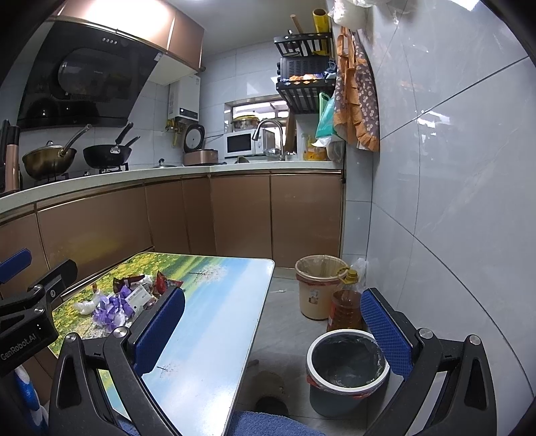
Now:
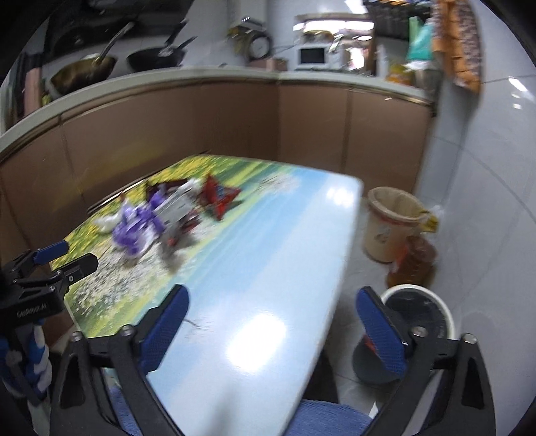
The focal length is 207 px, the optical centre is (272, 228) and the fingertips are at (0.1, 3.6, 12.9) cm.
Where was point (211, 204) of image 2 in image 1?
[162, 294]
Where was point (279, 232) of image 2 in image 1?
[211, 310]
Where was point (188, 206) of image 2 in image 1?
[148, 296]
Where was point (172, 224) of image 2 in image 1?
[139, 309]
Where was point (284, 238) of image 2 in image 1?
[216, 313]
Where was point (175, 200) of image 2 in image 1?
[139, 291]
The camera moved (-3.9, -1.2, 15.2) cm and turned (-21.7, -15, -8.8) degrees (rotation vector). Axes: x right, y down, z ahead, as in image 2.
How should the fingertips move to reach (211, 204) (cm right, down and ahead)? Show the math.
Same point in image 1: (162, 294)
Lens distortion: too large to triangulate
Depth by eye ≈ 35.1 cm
Right of the camera ≈ -10.8 cm
Down from the camera ≈ -4.3 cm
Offset = (right, down, depth) - fingertips = (-10.8, -4.3, 35.1) - (0.1, 3.6, 12.9) = (-10.9, -7.9, 22.2) cm
Between the fingers? no
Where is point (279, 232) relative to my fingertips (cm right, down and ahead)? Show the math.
Same point in image 1: (211, 310)
Lens distortion: too large to triangulate
Depth by eye ≈ 32.9 cm
Right of the camera = (x - centre x) · depth / focal length = (279 - 272) · 32.9 / 207 = 1.1 cm
Down from the camera = (y - centre y) · depth / focal length = (232 - 228) · 32.9 / 207 = 0.6 cm
Offset = (right, down, depth) - fingertips = (1.1, 0.6, 32.9) - (0.1, 3.6, 12.9) = (1.0, -3.0, 20.0) cm
Between the fingers? no
